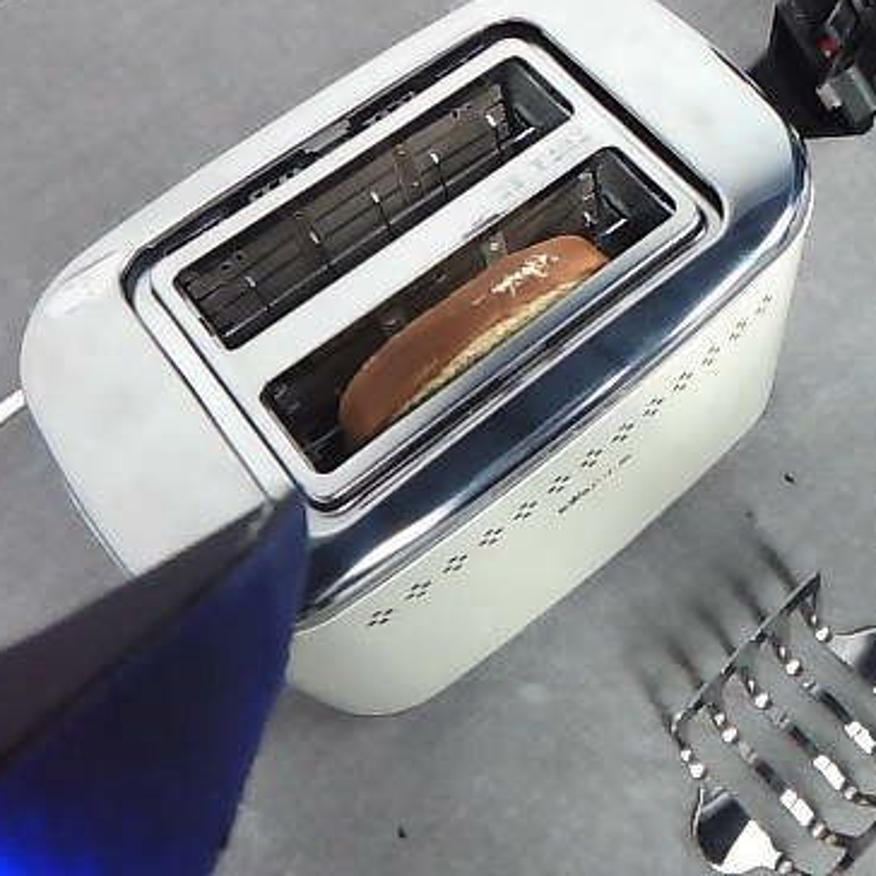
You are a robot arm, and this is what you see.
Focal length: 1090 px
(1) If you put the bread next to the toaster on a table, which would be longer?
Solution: toaster
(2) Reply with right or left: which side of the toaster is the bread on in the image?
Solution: right
